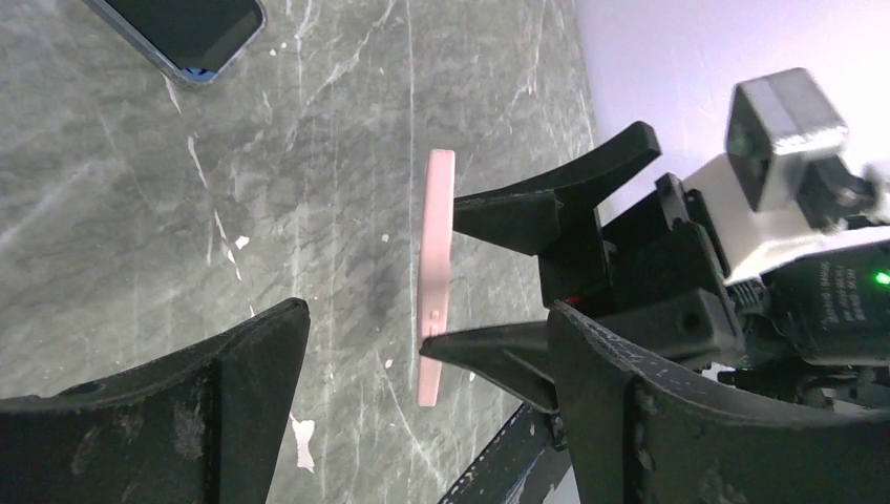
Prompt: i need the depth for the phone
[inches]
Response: 9.3 in

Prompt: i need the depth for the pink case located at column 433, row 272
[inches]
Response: 7.0 in

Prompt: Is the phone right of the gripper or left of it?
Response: Left

